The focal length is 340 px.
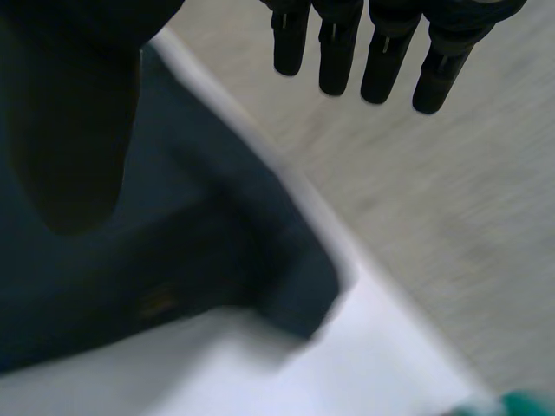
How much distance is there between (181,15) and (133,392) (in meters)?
0.791

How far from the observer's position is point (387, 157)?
24.41 inches

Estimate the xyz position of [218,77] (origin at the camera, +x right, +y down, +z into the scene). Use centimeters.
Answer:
(-12.2, -28.0, 74.8)

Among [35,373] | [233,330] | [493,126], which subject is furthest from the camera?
[493,126]

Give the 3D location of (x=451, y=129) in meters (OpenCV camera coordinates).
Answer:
(0.297, -0.127, 0.570)

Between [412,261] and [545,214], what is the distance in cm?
21.5

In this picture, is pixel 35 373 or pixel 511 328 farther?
pixel 511 328

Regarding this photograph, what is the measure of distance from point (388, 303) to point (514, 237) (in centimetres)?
23.2

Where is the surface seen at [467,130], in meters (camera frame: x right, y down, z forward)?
(0.319, -0.124, 0.560)

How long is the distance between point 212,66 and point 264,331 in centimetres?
61.4

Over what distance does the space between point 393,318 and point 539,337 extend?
0.233m

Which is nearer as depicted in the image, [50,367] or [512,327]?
[50,367]

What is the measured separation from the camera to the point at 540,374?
0.558m

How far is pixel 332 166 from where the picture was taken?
2.182ft

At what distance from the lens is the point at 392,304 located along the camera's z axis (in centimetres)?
62.6

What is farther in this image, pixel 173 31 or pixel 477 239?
pixel 173 31

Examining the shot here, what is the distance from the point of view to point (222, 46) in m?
0.734

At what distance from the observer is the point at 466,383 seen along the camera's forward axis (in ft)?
1.994

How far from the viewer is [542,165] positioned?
1.718 ft

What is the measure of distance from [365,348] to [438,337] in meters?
0.259

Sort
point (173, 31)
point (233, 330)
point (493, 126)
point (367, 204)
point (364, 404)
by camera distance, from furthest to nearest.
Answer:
1. point (173, 31)
2. point (367, 204)
3. point (493, 126)
4. point (364, 404)
5. point (233, 330)

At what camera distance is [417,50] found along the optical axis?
57.7 cm

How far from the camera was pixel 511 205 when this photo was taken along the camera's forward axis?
0.547 metres
